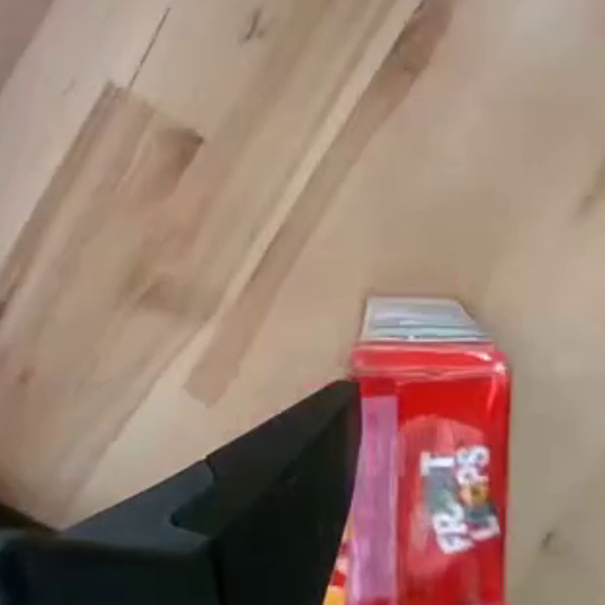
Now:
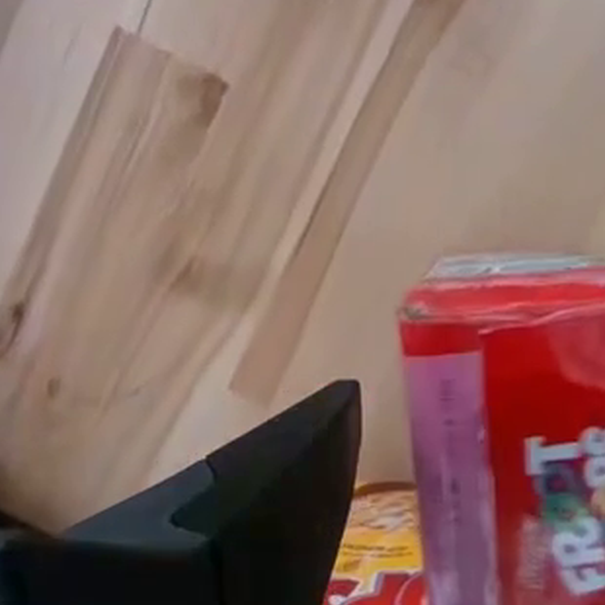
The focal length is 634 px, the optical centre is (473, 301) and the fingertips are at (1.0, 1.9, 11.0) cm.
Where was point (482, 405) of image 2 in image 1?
[395, 431]
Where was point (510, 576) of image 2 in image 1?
[404, 540]
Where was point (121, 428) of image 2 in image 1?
[83, 417]
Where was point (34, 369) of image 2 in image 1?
[7, 361]
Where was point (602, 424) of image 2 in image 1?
[468, 446]
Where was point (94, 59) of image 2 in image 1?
[88, 105]
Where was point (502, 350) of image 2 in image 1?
[410, 396]
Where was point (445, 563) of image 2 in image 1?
[364, 530]
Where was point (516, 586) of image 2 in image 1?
[408, 546]
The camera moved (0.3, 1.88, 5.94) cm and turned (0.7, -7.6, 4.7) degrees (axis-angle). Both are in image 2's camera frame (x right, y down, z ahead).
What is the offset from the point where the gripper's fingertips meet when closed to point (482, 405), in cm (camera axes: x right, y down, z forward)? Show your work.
Same point in image 1: (395, 431)
Lens distortion: small
Corrected for the turn = (395, 431) rotated by (-0.7, 7.6, -4.7) degrees = (490, 441)
Parallax in y = 441 − 405 = 36 px
Pixels from centre = 441 − 301 = 140 px
Depth = (focal length × move down − pixels from centre × move ahead) ÷ parallax = (634 × 1.88 − 140 × 5.94) ÷ 36 = (1191.92 − 831.6) ÷ 36 = 360.32 ÷ 36 = 10.0 cm
Right of the camera = (x − centre x) × depth ÷ focal length = (482 − 473) × 10.0 ÷ 634 = 0.1 cm
Down from the camera = (y − centre y) × depth ÷ focal length = (405 − 301) × 10.0 ÷ 634 = 1.6 cm
From the fingertips = (right, down, depth) − fingertips = (0.1, 1.6, 10.0) − (1.0, 1.9, 11.0) = (-0.9, -0.3, -1.0) cm
Would the fingertips close on that exact spot? yes
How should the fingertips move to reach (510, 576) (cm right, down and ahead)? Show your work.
Same point in image 1: (404, 540)
Lens distortion: small
Corrected for the turn = (404, 540) rotated by (-0.7, 7.6, -4.7) degrees = (508, 549)
Parallax in y = 549 − 576 = -27 px
Pixels from centre = 549 − 301 = 248 px
Depth = (focal length × move down − pixels from centre × move ahead) ÷ parallax = (634 × 1.88 − 248 × 5.94) ÷ (-27) = (1191.92 − 1473.12) ÷ (-27) = -281.2 ÷ (-27) = 10.4 cm
Right of the camera = (x − centre x) × depth ÷ focal length = (510 − 473) × 10.4 ÷ 634 = 0.6 cm
Down from the camera = (y − centre y) × depth ÷ focal length = (576 − 301) × 10.4 ÷ 634 = 4.5 cm
From the fingertips = (right, down, depth) − fingertips = (0.6, 4.5, 10.4) − (1.0, 1.9, 11.0) = (-0.4, 2.6, -0.6) cm
Would the fingertips close on that exact spot? no
